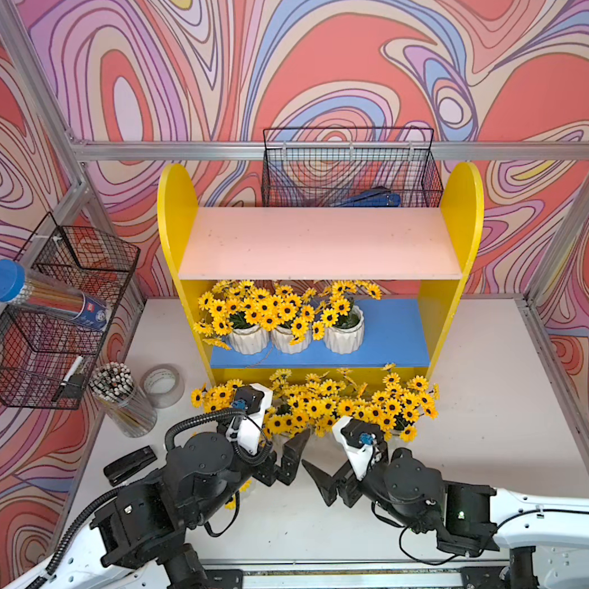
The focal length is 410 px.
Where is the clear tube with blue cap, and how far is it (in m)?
(94, 311), 0.770 m
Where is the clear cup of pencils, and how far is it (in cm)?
(112, 384), 81.5 cm
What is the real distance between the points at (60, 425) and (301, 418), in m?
0.532
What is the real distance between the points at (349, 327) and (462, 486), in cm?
40.2
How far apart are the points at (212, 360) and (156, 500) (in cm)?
44.7
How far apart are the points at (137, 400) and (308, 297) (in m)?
0.428
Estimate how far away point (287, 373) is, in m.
0.912
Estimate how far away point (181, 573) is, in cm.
65.2
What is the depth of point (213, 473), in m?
0.459
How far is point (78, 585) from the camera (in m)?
0.438
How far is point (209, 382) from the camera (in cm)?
94.4
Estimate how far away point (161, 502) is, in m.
0.494
